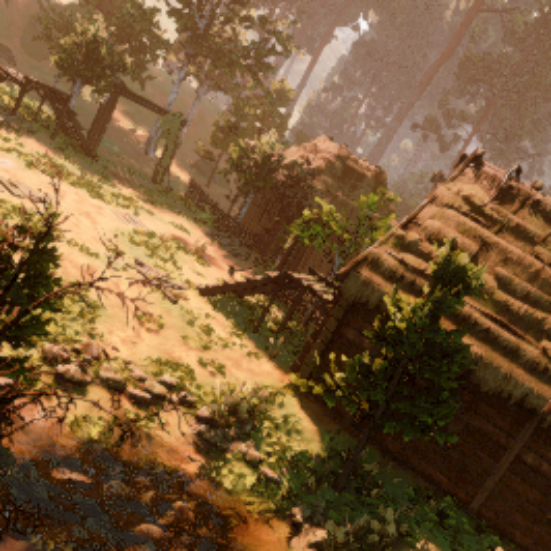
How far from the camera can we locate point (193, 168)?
5112 centimetres

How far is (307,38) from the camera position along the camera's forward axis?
8408cm

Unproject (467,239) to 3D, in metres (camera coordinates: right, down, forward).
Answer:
(5.30, -0.92, 18.03)

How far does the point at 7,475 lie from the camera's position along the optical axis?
11.7 meters

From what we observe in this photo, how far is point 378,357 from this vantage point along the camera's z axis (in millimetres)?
17210

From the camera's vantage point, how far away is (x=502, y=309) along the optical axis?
1649 cm

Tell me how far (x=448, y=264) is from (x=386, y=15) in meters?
64.8

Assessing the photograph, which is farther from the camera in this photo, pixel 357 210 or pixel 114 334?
pixel 357 210

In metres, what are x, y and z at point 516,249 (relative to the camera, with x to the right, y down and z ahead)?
(6.59, -0.65, 17.67)

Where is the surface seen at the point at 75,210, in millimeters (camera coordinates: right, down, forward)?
(-6483, -1940, 23739)

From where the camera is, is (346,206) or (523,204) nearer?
(523,204)

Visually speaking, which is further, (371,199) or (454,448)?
(371,199)

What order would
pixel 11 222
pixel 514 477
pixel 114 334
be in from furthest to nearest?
pixel 11 222, pixel 114 334, pixel 514 477

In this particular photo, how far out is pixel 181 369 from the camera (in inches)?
668

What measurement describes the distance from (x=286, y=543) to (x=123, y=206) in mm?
17469

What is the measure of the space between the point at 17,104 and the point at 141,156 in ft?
43.1

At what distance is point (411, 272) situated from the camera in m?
17.1

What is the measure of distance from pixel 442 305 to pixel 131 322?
846cm

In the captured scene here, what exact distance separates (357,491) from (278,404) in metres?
3.22

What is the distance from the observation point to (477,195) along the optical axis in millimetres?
19085

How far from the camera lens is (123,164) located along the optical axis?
121ft

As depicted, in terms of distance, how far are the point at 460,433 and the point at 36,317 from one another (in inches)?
397

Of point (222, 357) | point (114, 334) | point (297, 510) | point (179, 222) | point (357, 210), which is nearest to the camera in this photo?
point (297, 510)
